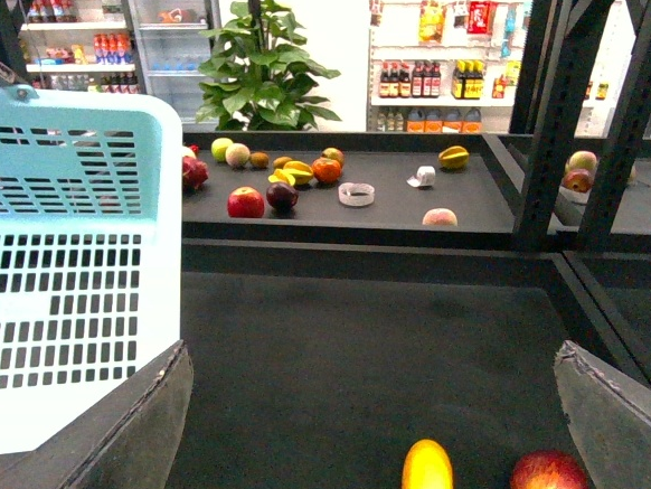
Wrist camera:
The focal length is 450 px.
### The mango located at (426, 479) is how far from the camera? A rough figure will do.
47 centimetres

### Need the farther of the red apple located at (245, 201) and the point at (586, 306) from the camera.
The red apple located at (245, 201)

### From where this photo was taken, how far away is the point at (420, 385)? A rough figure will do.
66 centimetres

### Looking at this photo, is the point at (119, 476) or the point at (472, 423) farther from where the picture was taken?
The point at (472, 423)

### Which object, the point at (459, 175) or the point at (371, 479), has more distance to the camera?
The point at (459, 175)

